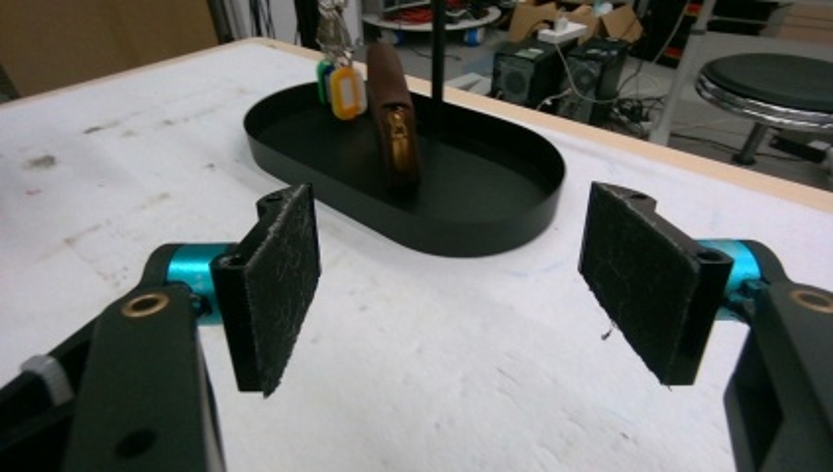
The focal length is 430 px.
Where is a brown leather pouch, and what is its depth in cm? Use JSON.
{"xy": [389, 95], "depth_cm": 28.6}
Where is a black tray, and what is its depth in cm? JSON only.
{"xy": [478, 209], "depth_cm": 32.0}
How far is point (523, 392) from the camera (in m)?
0.206
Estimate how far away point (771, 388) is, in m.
0.067
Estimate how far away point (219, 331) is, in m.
0.237
